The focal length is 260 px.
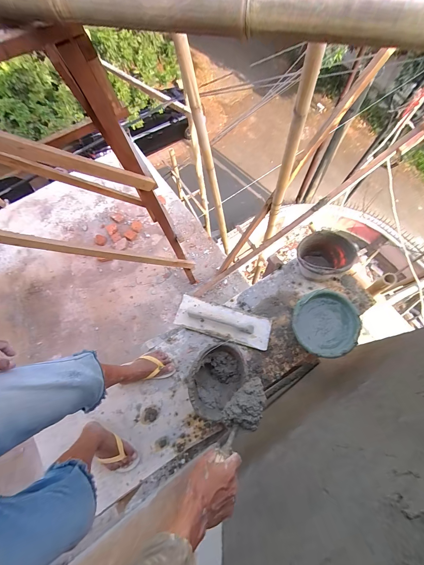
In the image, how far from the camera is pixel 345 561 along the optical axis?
0.434 metres

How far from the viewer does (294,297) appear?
1204 millimetres

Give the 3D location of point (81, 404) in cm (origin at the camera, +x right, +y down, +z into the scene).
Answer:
(-34.8, 32.5, 70.1)

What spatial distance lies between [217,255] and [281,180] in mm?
1183

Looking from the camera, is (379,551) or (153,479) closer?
(379,551)

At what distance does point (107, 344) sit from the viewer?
88.99 inches

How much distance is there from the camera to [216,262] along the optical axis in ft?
8.170

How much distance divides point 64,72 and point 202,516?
3.624ft

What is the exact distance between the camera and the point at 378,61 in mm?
1083

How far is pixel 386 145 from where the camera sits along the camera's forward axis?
161.4 centimetres

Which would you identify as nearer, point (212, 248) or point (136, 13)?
point (136, 13)

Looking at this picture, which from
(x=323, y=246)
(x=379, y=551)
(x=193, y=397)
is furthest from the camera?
(x=323, y=246)

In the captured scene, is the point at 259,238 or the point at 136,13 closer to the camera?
the point at 136,13

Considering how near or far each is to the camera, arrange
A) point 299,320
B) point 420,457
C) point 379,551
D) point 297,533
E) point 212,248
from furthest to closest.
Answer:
point 212,248
point 299,320
point 297,533
point 420,457
point 379,551

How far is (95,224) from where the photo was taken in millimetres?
2619

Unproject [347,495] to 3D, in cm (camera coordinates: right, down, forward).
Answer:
(29.0, 45.1, 55.3)

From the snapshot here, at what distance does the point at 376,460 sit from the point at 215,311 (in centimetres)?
72.9

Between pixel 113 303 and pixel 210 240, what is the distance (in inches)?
42.96

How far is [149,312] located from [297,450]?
5.510ft

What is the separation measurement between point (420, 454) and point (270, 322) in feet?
2.246

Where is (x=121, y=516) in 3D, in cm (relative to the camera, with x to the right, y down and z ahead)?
(-63.2, 164.9, 186.9)

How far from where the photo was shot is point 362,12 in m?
0.480

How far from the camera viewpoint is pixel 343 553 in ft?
1.466
